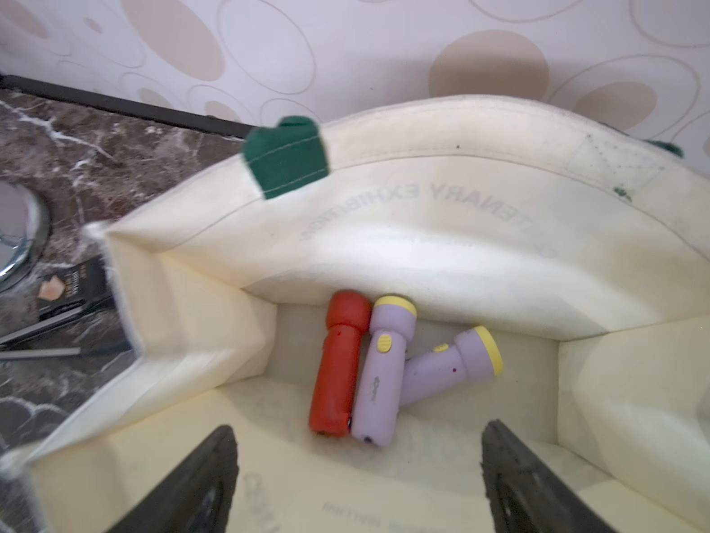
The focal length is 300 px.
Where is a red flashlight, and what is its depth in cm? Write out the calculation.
Position in the image: (349, 312)
Edges: (321, 360), (358, 366)
Size in the image = sqrt((358 - 321)^2 + (366 - 360)^2) = 37 px
Actual size ≈ 3.4 cm
Distance from the camera = focal length * actual size / size in the image = 300 * 3.4 / 37 = 27.6 cm
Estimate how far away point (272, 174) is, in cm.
15.3
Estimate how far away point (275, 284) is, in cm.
28.2
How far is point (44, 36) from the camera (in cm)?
39.0
